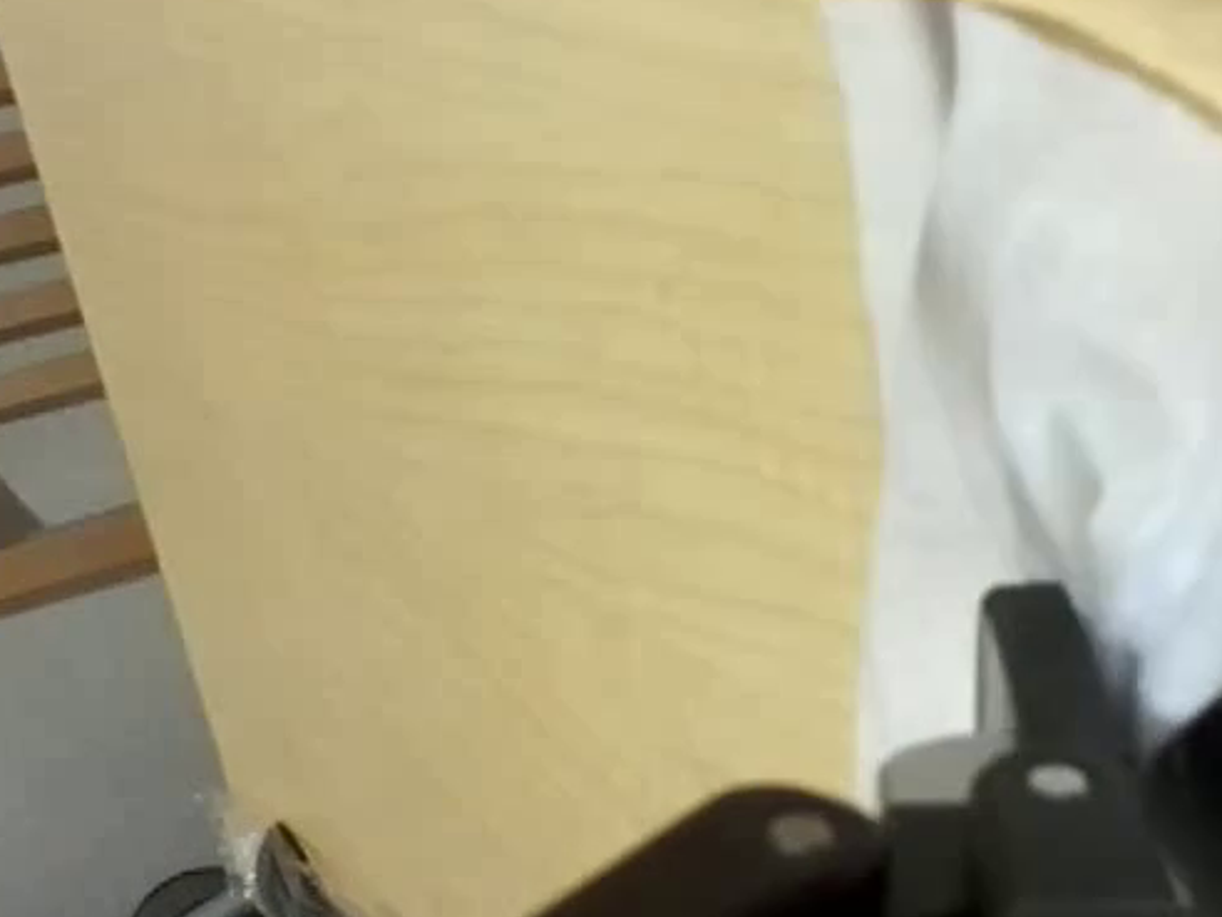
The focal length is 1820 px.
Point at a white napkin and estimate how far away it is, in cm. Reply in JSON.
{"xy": [1113, 436], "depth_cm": 16.2}
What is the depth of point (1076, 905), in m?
0.106
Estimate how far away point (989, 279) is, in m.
0.173
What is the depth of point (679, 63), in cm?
23.1
